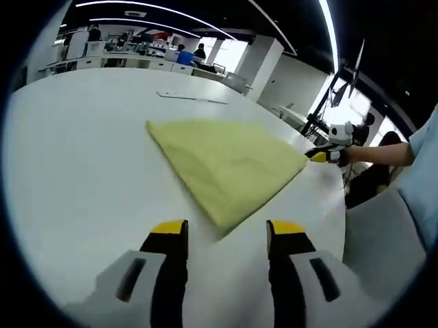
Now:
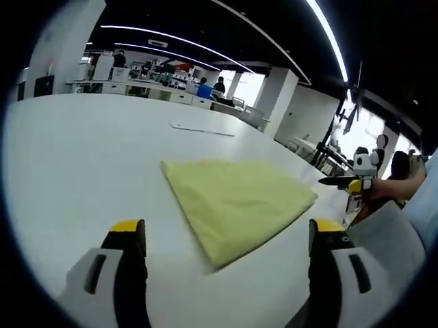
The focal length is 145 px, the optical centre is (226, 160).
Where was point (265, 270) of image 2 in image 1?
hidden
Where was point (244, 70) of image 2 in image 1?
[226, 37]
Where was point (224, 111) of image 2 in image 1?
[206, 76]
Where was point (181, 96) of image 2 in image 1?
[161, 64]
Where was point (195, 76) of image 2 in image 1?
[174, 43]
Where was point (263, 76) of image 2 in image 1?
[245, 43]
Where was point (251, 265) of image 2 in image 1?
hidden
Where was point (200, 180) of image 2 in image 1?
[213, 165]
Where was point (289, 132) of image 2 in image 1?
[272, 100]
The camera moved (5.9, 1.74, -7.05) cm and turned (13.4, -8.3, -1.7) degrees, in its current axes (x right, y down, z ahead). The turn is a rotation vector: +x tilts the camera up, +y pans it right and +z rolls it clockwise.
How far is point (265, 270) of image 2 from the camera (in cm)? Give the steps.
Match in image 1: hidden, so can't triangulate
Depth by eye ~ 13.9 cm
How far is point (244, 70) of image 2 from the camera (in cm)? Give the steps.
Match in image 1: (226, 37)
Lens distortion: too large to triangulate
Depth by eye ~ 569.3 cm
